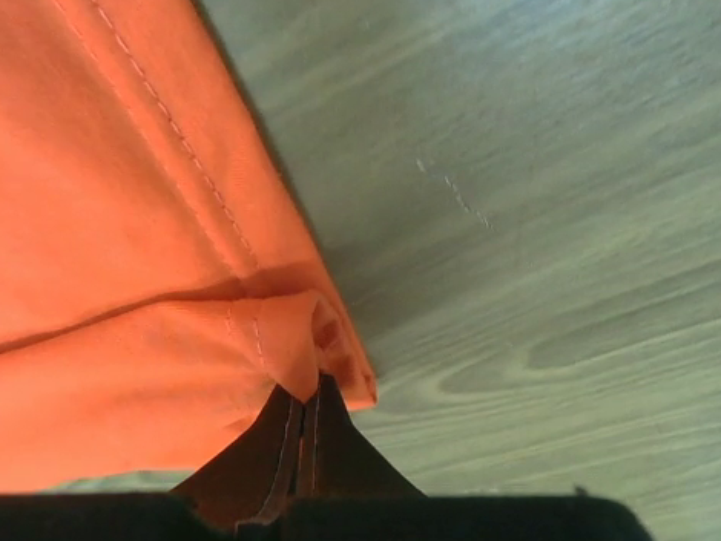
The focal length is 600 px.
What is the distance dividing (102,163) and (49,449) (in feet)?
0.349

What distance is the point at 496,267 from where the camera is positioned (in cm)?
13.1

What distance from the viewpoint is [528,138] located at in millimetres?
109

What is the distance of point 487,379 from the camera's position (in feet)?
0.524

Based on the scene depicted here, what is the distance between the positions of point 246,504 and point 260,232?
0.201 ft

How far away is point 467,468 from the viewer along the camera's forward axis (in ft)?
0.638

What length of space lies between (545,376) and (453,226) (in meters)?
0.060

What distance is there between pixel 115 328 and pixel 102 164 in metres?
0.044

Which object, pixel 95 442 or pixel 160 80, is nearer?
pixel 160 80

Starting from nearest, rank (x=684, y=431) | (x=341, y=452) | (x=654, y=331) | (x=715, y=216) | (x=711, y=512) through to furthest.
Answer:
1. (x=341, y=452)
2. (x=715, y=216)
3. (x=654, y=331)
4. (x=684, y=431)
5. (x=711, y=512)

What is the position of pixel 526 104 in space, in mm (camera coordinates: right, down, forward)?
(28, -28, 105)

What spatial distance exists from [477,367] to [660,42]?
8.6 centimetres

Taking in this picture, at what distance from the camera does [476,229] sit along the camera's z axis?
12.4 cm

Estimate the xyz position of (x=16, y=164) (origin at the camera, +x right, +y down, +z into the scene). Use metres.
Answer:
(-0.062, -0.019, 0.106)

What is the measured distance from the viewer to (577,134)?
0.109 meters

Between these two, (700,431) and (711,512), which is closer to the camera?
(700,431)

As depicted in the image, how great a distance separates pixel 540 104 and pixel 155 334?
9.4 centimetres

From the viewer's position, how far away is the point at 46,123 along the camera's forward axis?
0.101 metres

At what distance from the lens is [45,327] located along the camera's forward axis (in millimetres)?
137

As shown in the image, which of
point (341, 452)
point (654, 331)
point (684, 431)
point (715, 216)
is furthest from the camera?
point (684, 431)

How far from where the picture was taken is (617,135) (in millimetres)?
109

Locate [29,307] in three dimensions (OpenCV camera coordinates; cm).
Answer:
(-7.5, 0.8, 13.2)

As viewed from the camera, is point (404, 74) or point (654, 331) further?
point (654, 331)
